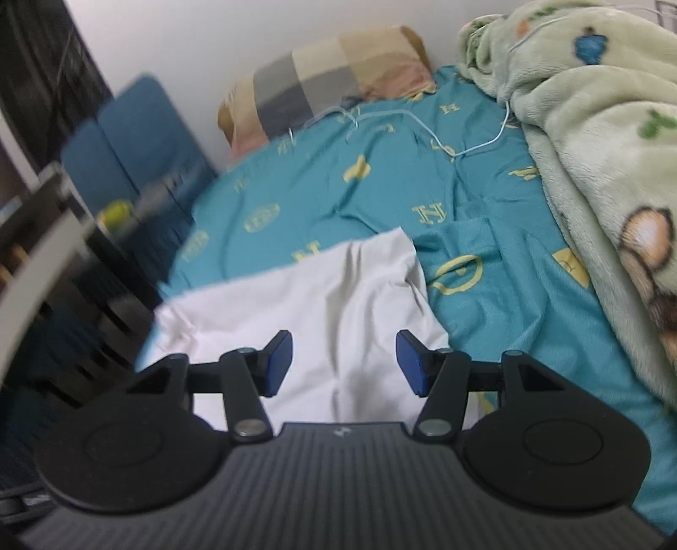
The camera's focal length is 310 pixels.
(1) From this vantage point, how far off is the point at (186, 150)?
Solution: About 1.206 m
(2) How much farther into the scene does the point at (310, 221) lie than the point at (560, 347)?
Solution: About 0.268 m
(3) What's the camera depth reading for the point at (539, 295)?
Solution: About 0.225 m
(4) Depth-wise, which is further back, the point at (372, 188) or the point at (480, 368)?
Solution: The point at (372, 188)
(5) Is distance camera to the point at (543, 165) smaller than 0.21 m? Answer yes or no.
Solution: No
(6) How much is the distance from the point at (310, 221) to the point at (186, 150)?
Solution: About 1.061 m
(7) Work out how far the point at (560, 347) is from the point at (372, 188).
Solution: About 0.360 m
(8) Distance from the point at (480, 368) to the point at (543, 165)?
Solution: About 0.320 m
